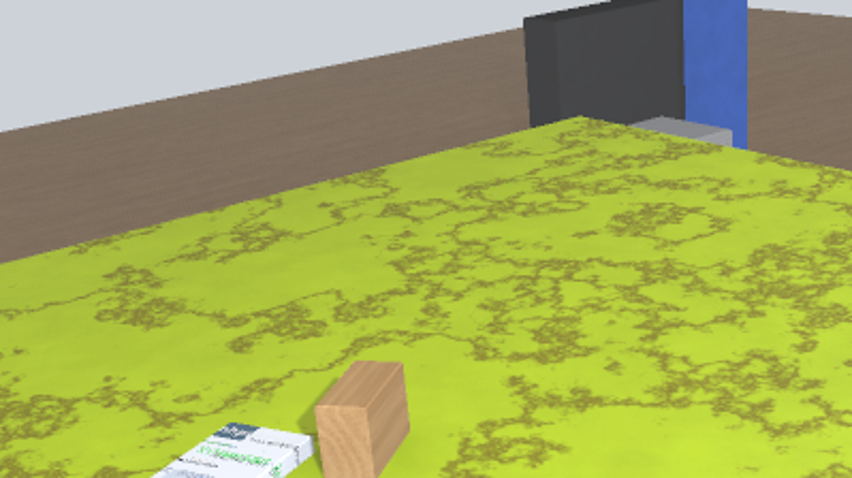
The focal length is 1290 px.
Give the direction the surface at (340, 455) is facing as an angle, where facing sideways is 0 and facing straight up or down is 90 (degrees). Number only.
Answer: 0
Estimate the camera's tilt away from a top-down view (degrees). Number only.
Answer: 72
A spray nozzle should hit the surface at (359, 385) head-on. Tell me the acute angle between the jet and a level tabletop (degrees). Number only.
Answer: 90
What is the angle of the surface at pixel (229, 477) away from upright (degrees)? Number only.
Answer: 90
